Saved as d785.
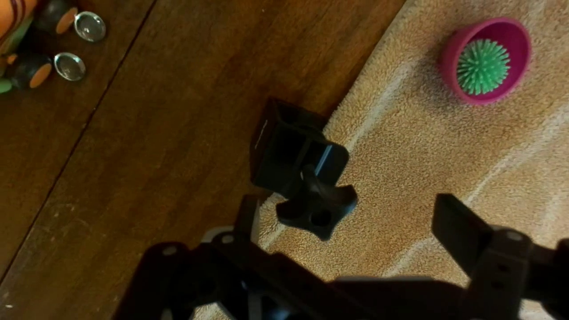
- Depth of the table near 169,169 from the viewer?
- Roughly 0.274 m from the viewpoint.
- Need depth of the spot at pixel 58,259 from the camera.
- It's about 0.301 m away.
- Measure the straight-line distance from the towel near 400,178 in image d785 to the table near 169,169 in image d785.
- Roughly 0.205 m.
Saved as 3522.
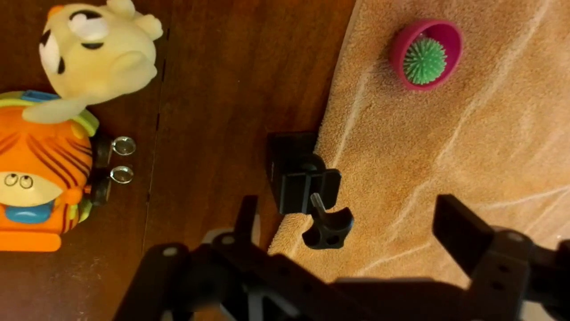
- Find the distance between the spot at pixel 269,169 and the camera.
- The depth is 0.313 m.
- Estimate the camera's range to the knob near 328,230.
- Around 0.241 m.
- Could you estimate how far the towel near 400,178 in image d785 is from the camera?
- It's roughly 0.299 m from the lens.
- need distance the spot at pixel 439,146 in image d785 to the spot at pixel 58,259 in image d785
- It comes to 0.362 m.
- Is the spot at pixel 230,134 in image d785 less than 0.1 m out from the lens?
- no
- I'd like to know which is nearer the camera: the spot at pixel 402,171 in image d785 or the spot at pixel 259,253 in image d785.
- It looks like the spot at pixel 259,253 in image d785 is nearer.
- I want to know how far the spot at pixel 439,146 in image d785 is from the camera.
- Approximately 0.290 m.
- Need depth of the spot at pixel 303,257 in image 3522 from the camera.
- Looks like 0.446 m.
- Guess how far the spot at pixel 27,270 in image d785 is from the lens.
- About 0.302 m from the camera.
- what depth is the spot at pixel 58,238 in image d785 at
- 0.291 m from the camera.
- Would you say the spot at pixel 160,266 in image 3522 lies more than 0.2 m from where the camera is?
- no
